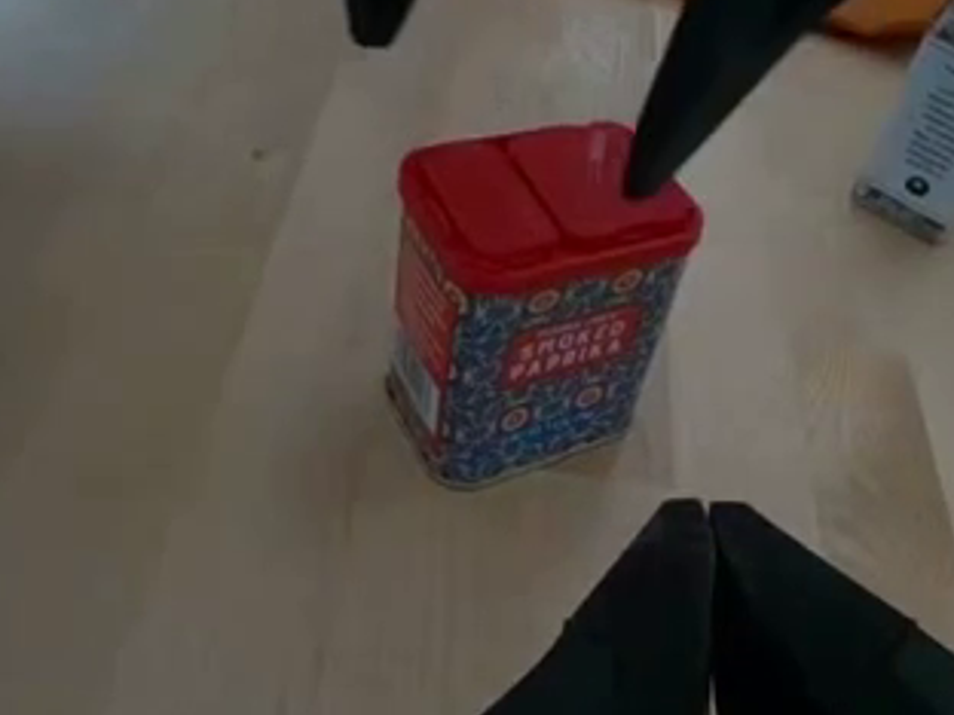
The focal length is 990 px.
1. How wide does the hand have to open to take the red-lidded patterned spice tin seen at column 539, row 258?
(A) 19.3 centimeters
(B) 3.9 centimeters
(C) 11.4 centimeters
(D) 6.7 centimeters
(D) 6.7 centimeters
2. How far away does the red-lidded patterned spice tin seen at column 539, row 258 sit from the point where this was shot?
(A) 10.7 centimeters
(B) 21.8 centimeters
(B) 21.8 centimeters
